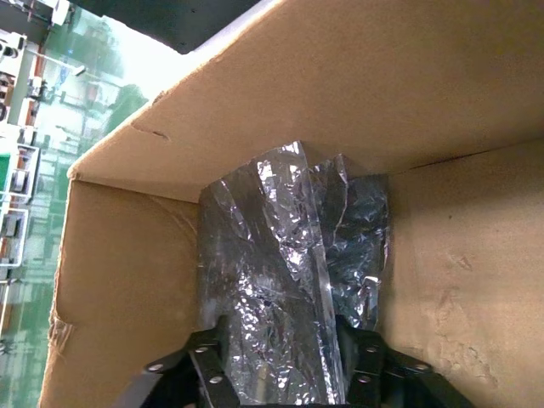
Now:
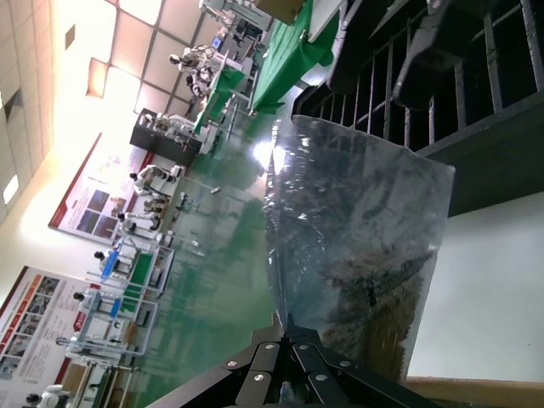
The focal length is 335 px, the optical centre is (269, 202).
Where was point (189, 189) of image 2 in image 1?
[46, 73]
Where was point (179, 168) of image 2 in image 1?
[20, 37]
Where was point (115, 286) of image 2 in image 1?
out of view
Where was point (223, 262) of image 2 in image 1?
hidden
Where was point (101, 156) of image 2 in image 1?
out of view
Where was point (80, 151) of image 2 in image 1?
out of view
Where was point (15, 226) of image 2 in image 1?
out of view
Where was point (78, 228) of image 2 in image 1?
out of view
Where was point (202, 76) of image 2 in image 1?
out of view
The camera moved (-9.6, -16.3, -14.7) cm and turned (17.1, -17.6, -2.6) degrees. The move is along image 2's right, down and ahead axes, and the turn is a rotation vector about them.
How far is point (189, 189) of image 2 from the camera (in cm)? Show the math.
Match in image 1: (46, 73)
Lens distortion: small
Corrected for the turn = (46, 73) rotated by (-17.1, 17.6, 2.6) degrees = (184, 183)
Shift in y = 183 - 189 = -6 px, too small to triangulate
Estimated depth ≈ 787.6 cm
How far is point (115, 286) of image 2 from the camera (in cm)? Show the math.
Match in image 1: out of view, so can't triangulate
Estimated depth ≈ 639.1 cm
